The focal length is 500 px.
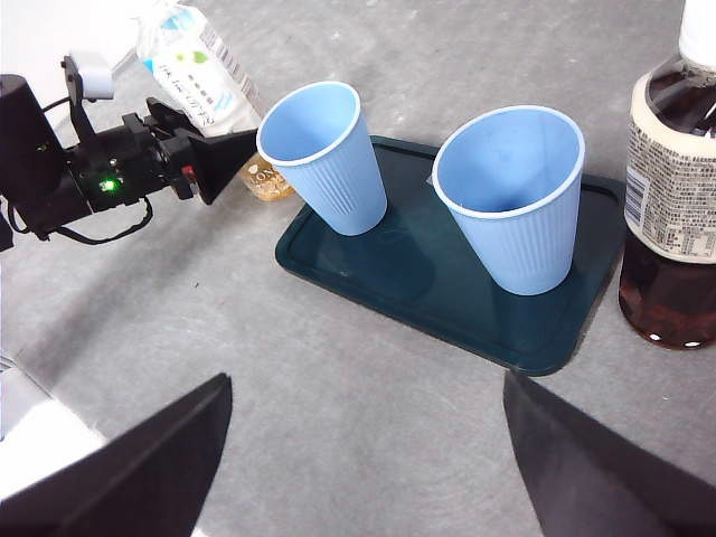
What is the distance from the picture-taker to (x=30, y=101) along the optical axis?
13.79 inches

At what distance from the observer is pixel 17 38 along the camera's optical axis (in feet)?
2.462

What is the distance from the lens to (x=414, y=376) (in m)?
0.355

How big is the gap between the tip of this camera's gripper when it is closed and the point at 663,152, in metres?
0.148

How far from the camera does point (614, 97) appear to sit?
42.2 cm

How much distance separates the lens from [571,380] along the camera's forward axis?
316 mm

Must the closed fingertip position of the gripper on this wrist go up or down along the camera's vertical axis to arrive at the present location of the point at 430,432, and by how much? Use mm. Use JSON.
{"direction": "down", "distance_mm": 79}

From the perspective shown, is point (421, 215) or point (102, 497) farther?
point (421, 215)

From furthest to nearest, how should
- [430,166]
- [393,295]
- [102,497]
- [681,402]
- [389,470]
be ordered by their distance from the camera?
[430,166] > [393,295] > [389,470] > [681,402] > [102,497]

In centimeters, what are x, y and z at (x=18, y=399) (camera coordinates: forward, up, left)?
(48.9, -12.9, 33.7)

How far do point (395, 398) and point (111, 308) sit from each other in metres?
0.326

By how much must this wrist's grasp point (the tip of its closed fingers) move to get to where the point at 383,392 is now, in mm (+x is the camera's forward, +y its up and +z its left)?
(235, -59, -11)

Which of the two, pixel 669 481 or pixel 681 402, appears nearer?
pixel 669 481

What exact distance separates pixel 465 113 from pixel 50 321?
47.8cm

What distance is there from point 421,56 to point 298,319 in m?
0.323

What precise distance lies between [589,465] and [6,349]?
623 mm

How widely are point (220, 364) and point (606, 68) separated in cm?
41.9

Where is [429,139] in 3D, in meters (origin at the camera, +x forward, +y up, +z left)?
(0.477, 0.121, -0.059)

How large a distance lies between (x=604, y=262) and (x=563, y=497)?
28.4cm

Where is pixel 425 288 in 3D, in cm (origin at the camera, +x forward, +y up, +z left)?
(38.6, -1.6, -4.5)

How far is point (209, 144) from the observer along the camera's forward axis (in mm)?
420

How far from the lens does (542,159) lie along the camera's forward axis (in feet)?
1.034

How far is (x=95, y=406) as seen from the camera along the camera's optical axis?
44.9cm

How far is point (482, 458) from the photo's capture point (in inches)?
12.25

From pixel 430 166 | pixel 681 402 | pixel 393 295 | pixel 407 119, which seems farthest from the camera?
pixel 407 119

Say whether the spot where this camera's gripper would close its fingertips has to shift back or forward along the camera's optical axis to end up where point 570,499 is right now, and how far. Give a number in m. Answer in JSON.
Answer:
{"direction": "back", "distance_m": 0.033}
